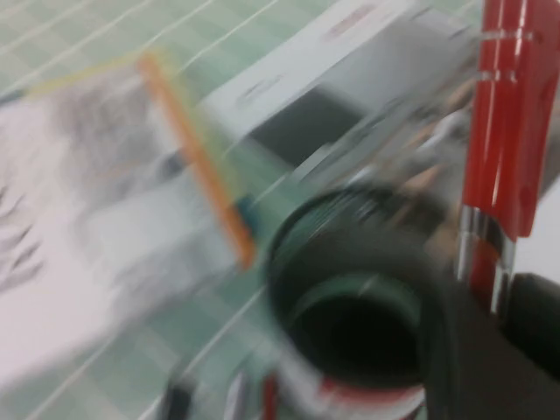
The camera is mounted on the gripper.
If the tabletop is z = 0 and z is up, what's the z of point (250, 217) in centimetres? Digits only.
2.9

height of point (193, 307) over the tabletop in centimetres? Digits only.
0.0

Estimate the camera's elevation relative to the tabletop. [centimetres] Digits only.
30.1

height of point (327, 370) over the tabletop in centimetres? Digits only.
9.4

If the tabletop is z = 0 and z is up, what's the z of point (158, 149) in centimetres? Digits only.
4.2

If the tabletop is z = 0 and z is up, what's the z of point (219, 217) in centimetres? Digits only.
4.2

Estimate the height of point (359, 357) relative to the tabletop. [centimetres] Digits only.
9.3

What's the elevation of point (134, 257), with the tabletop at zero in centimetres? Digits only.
4.3

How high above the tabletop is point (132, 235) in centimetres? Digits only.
4.3

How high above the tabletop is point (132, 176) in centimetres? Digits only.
4.2

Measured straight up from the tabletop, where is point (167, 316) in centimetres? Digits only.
0.0

